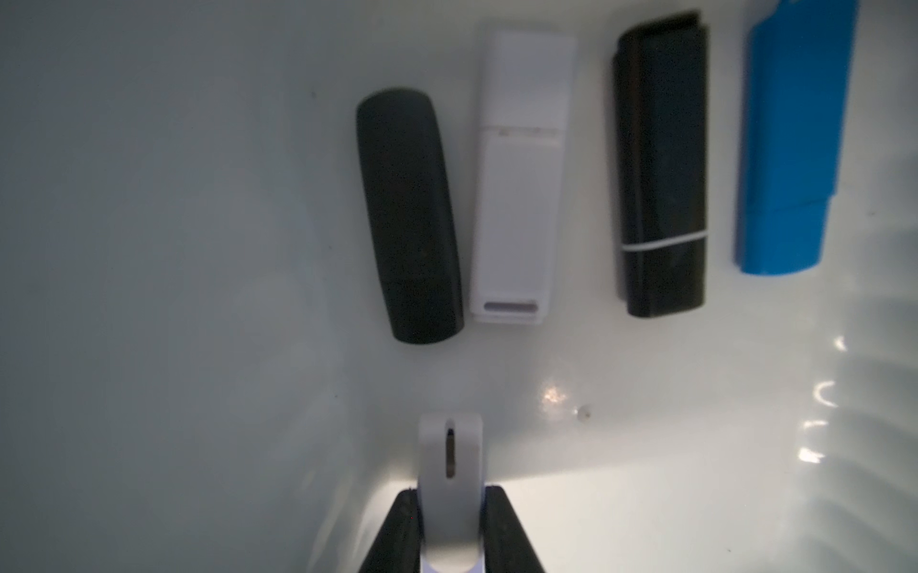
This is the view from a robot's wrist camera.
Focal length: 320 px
From where the picture was taken, the glossy black drive at (661, 169) is about 71 millimetres away.
From the image, the width of the matte black drive at (408, 217) is estimated at 19 millimetres.
To grasp the white drive at (516, 179), the gripper must open about 19 millimetres.
The real-world distance between the blue drive at (789, 138) and the white drive at (516, 179) is approximately 60 millimetres.
